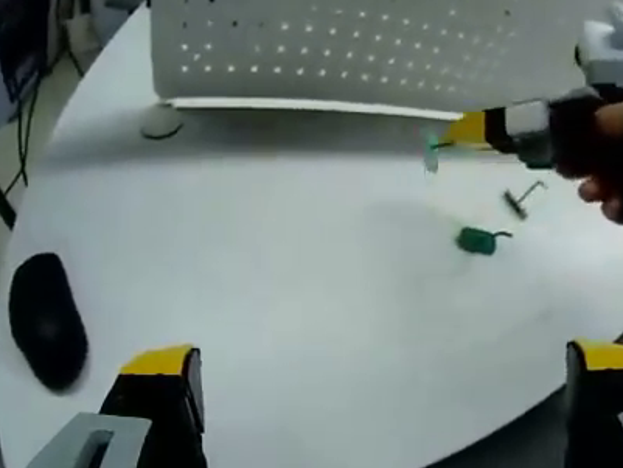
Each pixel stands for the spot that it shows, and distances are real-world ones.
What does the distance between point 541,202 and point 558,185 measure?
0.076 meters

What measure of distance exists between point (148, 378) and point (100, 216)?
22.5 cm

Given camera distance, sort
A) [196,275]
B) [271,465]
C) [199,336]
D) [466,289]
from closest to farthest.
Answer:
[271,465]
[199,336]
[196,275]
[466,289]

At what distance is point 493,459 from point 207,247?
27.3cm

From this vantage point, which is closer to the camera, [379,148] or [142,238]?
[142,238]

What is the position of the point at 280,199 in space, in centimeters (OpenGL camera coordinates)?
(-2.8, 3.0, -29.3)

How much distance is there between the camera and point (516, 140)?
181 millimetres

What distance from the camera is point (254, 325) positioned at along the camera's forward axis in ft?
0.742

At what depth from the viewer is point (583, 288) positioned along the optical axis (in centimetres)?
27.6

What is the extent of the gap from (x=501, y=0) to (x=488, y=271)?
31.3cm

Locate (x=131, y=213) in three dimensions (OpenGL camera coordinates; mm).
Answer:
(-160, 12, -260)

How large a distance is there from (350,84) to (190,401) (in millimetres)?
361

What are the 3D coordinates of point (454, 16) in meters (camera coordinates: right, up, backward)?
(0.151, 0.244, -0.286)

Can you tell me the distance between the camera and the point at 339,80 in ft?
1.146

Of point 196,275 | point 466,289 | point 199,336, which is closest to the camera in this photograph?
point 199,336

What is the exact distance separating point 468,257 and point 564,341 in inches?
5.31

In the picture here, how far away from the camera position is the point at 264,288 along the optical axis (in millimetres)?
244

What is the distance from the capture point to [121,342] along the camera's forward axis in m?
0.200

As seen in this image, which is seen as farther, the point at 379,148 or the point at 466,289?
the point at 379,148

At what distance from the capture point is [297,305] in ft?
0.787

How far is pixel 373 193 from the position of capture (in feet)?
1.033

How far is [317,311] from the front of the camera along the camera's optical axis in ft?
0.785

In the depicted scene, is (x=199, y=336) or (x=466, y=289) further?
(x=466, y=289)
